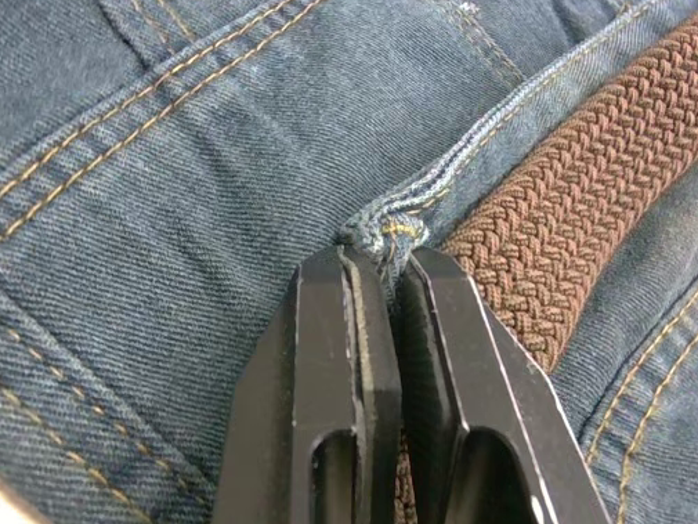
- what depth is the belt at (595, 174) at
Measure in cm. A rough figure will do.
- 11 centimeters
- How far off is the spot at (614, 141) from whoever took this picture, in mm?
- 114 millimeters
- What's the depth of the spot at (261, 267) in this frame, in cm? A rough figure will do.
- 10 centimeters
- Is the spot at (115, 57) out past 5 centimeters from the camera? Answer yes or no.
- yes
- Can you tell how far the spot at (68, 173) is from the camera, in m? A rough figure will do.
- 0.09 meters
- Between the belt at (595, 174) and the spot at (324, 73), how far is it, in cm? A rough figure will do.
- 6 centimeters
